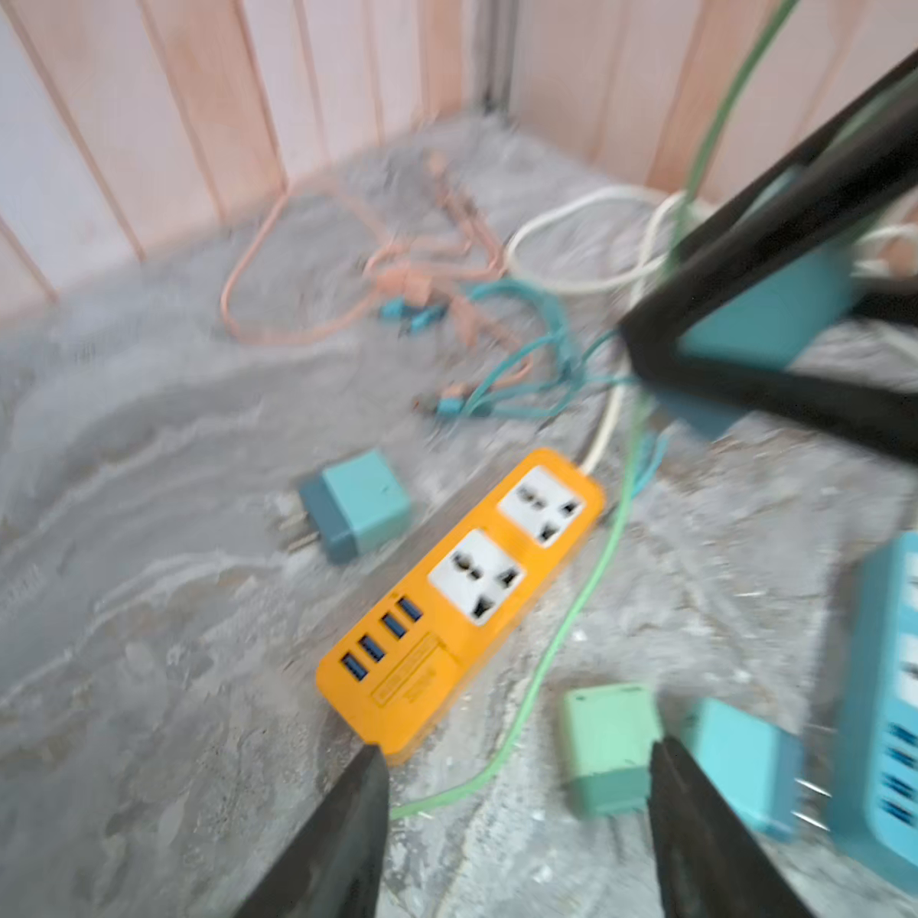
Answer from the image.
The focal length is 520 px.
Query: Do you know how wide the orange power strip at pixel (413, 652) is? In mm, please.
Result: 50 mm
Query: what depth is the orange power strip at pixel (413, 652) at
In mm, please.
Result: 217 mm
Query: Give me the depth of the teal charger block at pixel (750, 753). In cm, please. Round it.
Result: 22 cm
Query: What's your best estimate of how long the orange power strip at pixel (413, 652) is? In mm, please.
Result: 151 mm
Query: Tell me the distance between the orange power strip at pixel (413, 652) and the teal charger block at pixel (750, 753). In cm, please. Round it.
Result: 15 cm
